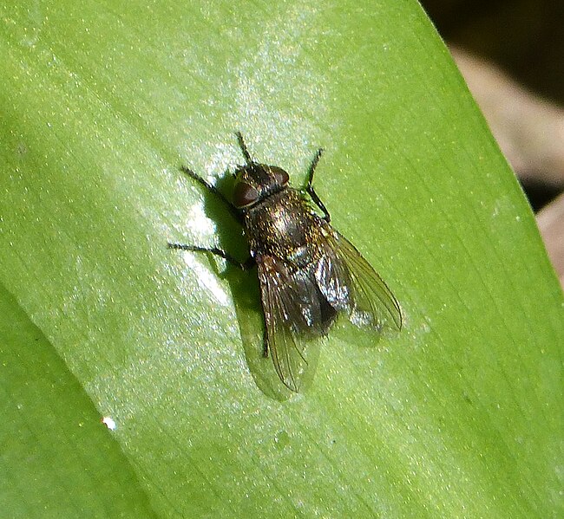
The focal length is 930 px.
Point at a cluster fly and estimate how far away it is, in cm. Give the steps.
Pixel: (298, 264)
Endpoints: (238, 132), (330, 327)
Apparent span = √((330 − 238)² + (327 − 132)²) = 216 px
True span ≈ 1.0 cm
Distance = focal length × true span ÷ apparent span = 930 × 1.0 ÷ 216 = 4.3 cm
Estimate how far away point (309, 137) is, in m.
0.04
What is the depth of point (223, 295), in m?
0.04
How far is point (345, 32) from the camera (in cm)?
4.0
